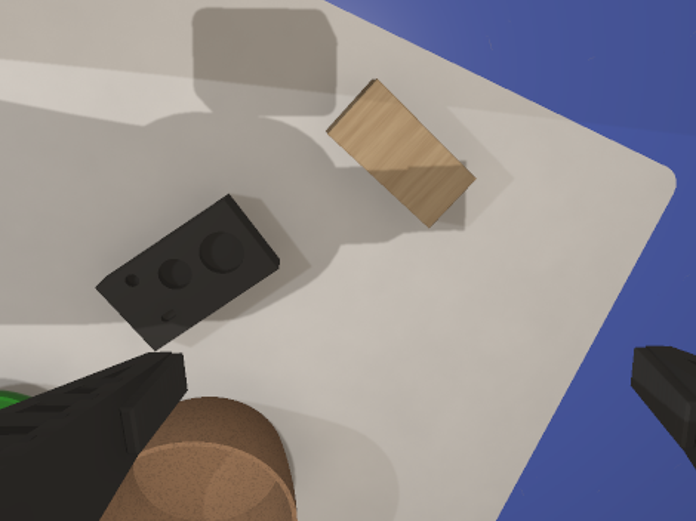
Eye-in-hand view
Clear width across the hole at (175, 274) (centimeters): 2.1
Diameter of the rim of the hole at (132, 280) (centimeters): 0.9
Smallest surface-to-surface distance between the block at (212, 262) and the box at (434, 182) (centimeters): 7.9
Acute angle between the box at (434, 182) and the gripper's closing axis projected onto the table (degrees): 45
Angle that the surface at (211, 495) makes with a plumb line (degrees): 90
